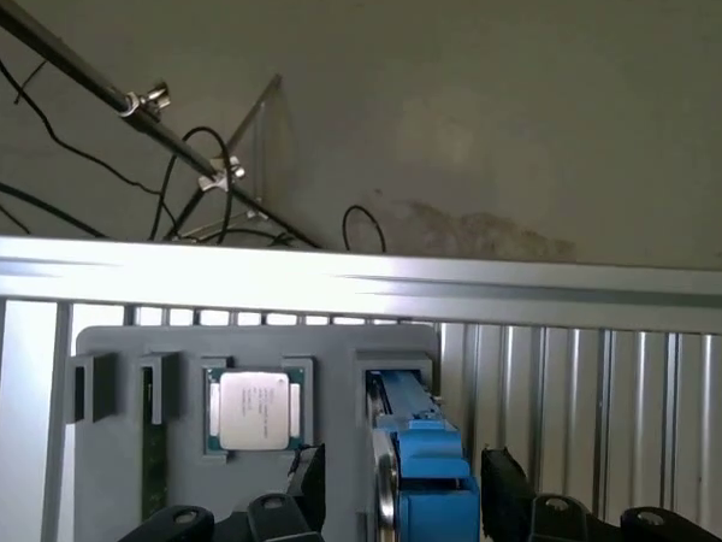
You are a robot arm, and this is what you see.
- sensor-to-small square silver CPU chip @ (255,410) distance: 10.1 in.
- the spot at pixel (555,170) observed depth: 45.5 in.
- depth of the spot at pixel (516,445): 10.8 in.
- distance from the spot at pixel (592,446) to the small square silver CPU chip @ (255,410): 7.8 in.
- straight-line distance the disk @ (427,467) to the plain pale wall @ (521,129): 46.4 in.
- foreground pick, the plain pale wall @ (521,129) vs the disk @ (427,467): The disk.
